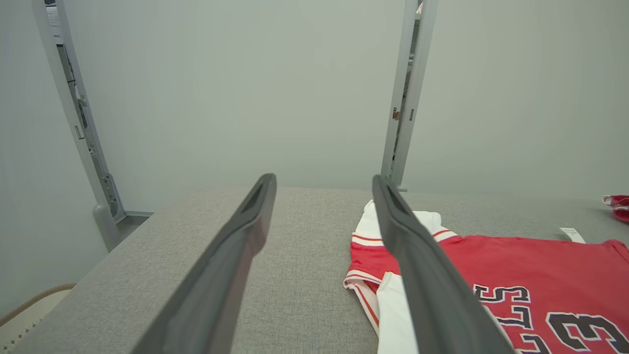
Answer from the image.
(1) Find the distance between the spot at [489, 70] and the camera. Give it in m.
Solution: 0.665
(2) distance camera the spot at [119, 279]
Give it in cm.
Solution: 29.1
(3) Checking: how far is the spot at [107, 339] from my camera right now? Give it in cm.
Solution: 22.2
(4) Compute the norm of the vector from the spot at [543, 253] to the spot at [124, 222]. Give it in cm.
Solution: 124.1
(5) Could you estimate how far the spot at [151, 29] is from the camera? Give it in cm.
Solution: 66.2
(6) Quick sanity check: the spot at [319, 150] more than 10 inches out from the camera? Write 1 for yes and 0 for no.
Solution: 1
